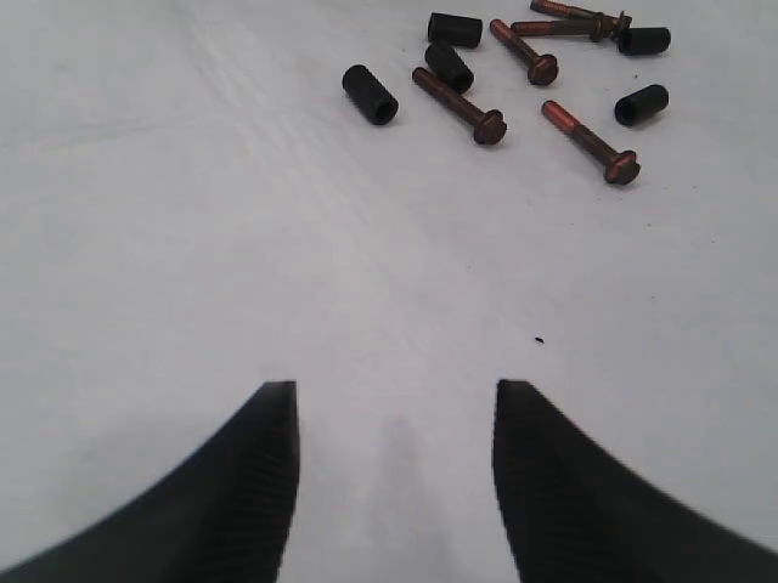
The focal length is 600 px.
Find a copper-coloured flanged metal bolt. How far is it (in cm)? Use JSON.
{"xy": [598, 27], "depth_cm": 41.7}
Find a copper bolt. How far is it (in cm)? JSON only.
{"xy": [543, 69], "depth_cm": 36.9}
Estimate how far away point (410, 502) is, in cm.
19.2
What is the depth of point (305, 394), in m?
0.211
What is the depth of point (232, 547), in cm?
7.5
